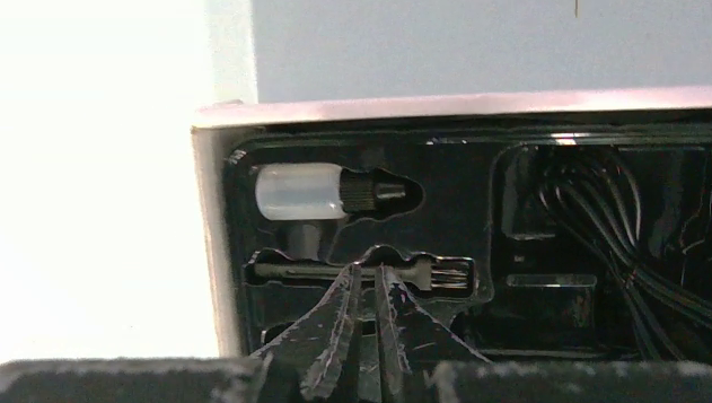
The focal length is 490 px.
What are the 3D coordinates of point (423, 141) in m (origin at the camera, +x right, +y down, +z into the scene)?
(0.022, -0.020, 0.160)

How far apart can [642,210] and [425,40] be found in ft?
0.354

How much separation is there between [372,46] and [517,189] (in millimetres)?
86

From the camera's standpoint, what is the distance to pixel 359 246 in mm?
175

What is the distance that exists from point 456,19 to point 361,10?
40 millimetres

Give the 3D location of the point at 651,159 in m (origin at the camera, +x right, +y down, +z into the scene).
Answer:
(0.114, -0.016, 0.183)

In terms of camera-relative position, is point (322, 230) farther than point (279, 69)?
No

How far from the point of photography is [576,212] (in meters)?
0.185

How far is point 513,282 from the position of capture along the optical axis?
185mm

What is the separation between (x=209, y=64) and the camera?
22.6 cm

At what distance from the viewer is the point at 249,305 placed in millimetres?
187

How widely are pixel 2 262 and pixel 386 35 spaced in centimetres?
24.5

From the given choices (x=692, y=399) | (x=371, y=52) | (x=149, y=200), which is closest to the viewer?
(x=692, y=399)

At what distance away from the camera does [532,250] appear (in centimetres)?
19.2

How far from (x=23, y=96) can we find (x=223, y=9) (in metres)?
0.118

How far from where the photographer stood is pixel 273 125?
0.555ft

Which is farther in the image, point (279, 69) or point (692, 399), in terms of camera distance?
point (279, 69)

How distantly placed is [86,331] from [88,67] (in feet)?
0.473

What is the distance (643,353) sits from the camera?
0.571 feet

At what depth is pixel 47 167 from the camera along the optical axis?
0.255 m

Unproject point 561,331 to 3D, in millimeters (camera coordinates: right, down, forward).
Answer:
(82, 51, 188)

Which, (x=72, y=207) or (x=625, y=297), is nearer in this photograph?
(x=625, y=297)

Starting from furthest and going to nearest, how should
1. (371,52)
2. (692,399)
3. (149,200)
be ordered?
(149,200) > (371,52) > (692,399)
